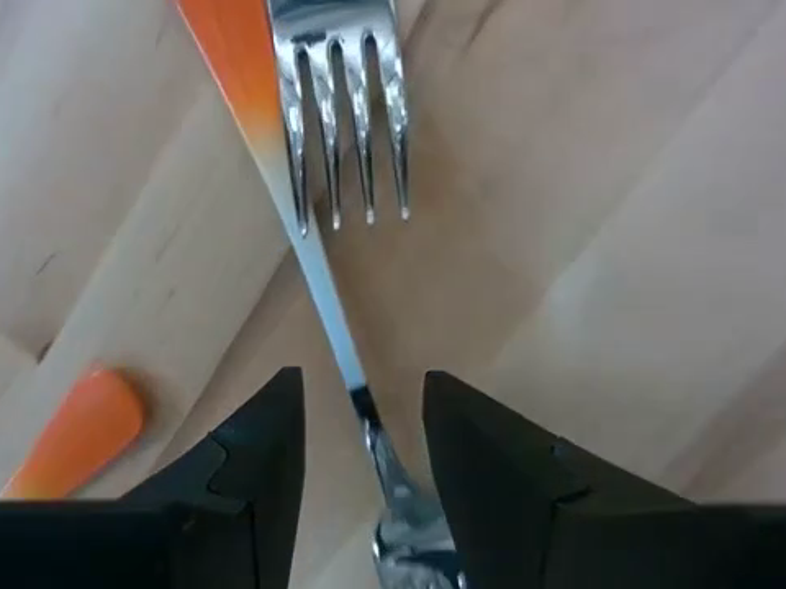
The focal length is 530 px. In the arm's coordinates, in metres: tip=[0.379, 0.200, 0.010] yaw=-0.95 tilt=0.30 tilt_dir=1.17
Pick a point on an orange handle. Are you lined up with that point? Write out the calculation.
Orange handle: pixel (233, 58)
Where the gripper would land: (370, 378)
Error right in the picture ≈ -0.029 m
Error up in the picture ≈ 0.071 m
Picture right, in the arm's axes = (cos(yaw), sin(yaw)) = (cos(-0.95), sin(-0.95)) = (0.582, -0.813)
Picture up, in the arm's axes = (-sin(yaw), cos(yaw)) = (0.813, 0.582)
Move = error right × picture right + error up × picture up = -0.029 × (0.582, -0.813) + 0.071 × (0.813, 0.582) = (0.041, 0.065) m
New position = tip + move = (0.379, 0.200) + (0.041, 0.065) = (0.420, 0.265) m
Distance to move = √(0.041² + 0.065²) = 0.077 m
Lined up (within 0.02 m)? 0.077 ≥ 0.02, so no
